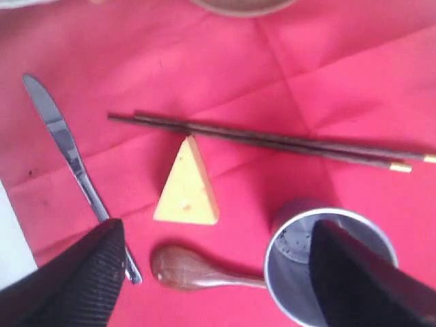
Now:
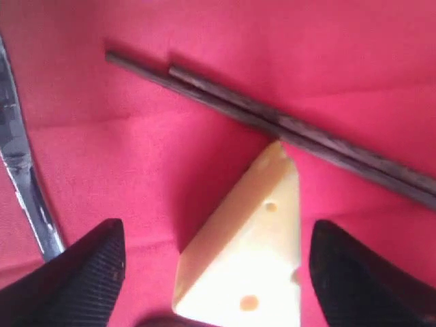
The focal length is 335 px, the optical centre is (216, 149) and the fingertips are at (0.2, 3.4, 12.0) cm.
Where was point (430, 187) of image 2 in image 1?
[273, 139]
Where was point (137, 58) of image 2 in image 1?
[121, 115]
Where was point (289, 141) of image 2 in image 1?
[196, 134]
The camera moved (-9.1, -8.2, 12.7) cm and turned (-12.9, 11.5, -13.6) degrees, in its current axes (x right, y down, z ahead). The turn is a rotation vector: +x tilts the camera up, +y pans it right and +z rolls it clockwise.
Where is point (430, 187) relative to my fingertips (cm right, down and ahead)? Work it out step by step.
Match in image 1: (273, 139)
Lens distortion: small
Corrected for the turn = (273, 139) rotated by (12.9, -11.5, 13.6) degrees = (216, 69)
Disparity in x = 216 − 430 = -214 px
Pixels from centre = 216 − 216 = 0 px
Depth = (focal length × move right − pixels from centre × move ahead) ÷ disparity = (335 × (-9.1) − 0 × 12.7) ÷ (-214) = (-3048.5 − 0) ÷ (-214) = -3048.5 ÷ (-214) = 14.2 cm
Right of the camera = (x − centre x) × depth ÷ focal length = (430 − 216) × 14.2 ÷ 335 = 9.1 cm
Down from the camera = (y − centre y) × depth ÷ focal length = (187 − 149) × 14.2 ÷ 335 = 1.6 cm
From the fingertips = (right, down, depth) − fingertips = (9.1, 1.6, 14.2) − (0.2, 3.4, 12.0) = (8.9, -1.8, 2.2) cm
Between the fingers? no
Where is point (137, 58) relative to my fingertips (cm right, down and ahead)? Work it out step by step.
Match in image 1: (121, 115)
Lens distortion: small
Corrected for the turn = (121, 115) rotated by (12.9, -11.5, 13.6) degrees = (57, -4)
Disparity in x = 57 − 137 = -80 px
Pixels from centre = 57 − 216 = -159 px
Depth = (focal length × move right − pixels from centre × move ahead) ÷ disparity = (335 × (-9.1) − (-159) × 12.7) ÷ (-80) = (-3048.5 − (-2019.3)) ÷ (-80) = -1029.2 ÷ (-80) = 12.9 cm
Right of the camera = (x − centre x) × depth ÷ focal length = (137 − 216) × 12.9 ÷ 335 = -3.0 cm
Down from the camera = (y − centre y) × depth ÷ focal length = (58 − 149) × 12.9 ÷ 335 = -3.5 cm
From the fingertips = (right, down, depth) − fingertips = (-3.0, -3.5, 12.9) − (0.2, 3.4, 12.0) = (-3.2, -6.9, 0.9) cm
Between the fingers? no
